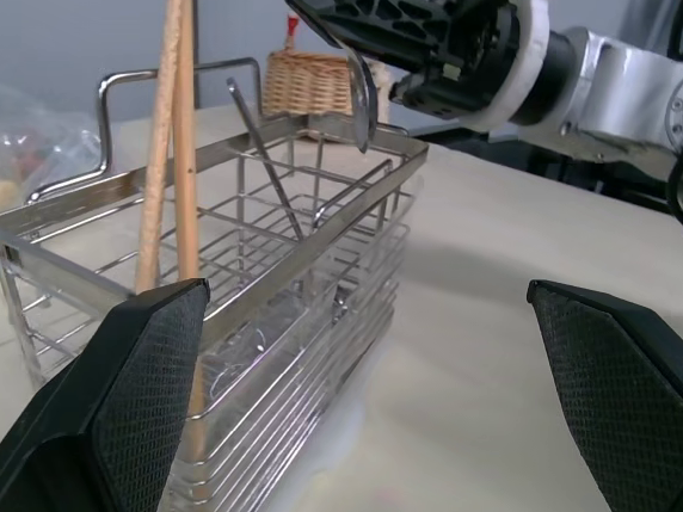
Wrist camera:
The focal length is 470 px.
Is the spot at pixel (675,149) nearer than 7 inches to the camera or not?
No
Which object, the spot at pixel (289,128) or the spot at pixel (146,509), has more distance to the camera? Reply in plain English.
I think the spot at pixel (289,128).
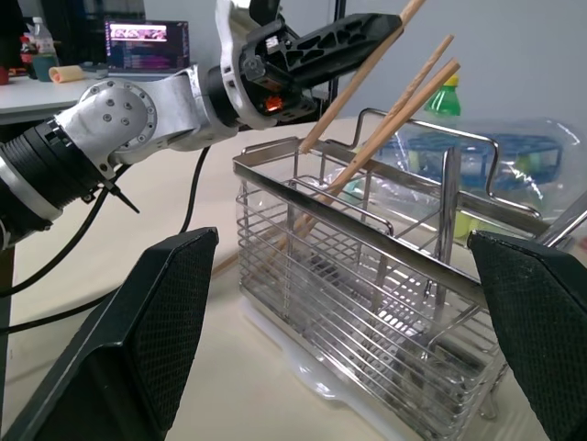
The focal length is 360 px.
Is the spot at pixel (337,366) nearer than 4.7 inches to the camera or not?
No
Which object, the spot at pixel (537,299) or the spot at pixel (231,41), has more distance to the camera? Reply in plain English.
I think the spot at pixel (231,41).
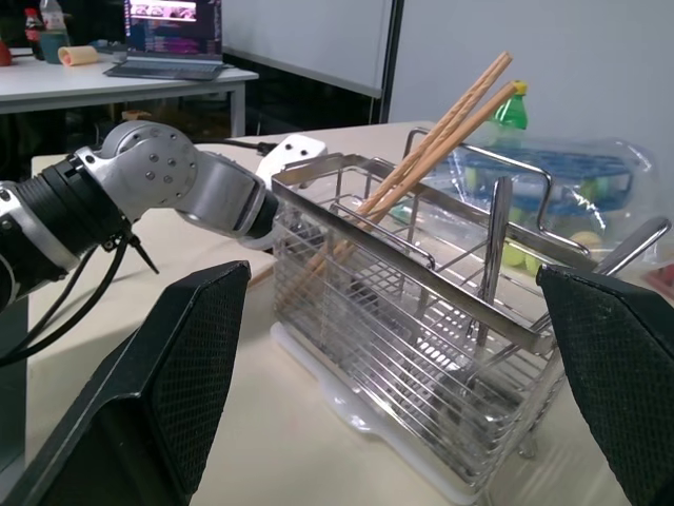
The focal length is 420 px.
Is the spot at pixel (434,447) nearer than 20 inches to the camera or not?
Yes
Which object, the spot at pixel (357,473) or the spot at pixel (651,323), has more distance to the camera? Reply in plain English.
I think the spot at pixel (357,473).
